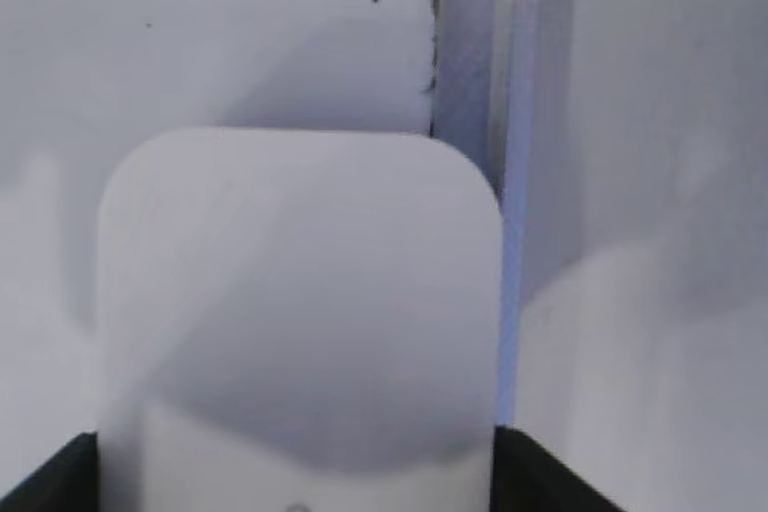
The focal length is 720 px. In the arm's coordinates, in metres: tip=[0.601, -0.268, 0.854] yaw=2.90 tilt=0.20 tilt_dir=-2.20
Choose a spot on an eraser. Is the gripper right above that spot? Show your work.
Eraser: pixel (300, 367)
Going straight down, the gripper lands at: (296, 474)
Gap right in the image ≈ 0.000 m
Gap up in the image ≈ 0.023 m
Image right, in the arm's axes = (cos(yaw), sin(yaw)) = (cos(2.90), sin(2.90)) = (-0.971, 0.239)
Image up, in the arm's axes = (-sin(yaw), cos(yaw)) = (-0.239, -0.971)
Move = gap right * image right + gap up * image up = 0.000 * (-0.971, 0.239) + 0.023 * (-0.239, -0.971) = (-0.005, -0.022) m
Target = tip + move = (0.601, -0.268) + (-0.005, -0.022) = (0.596, -0.290) m
Distance to move = sqrt((-0.005)^2 + (-0.022)^2) = 0.023 m
Lined up (within 0.02 m)? 0.023 >= 0.02, so no
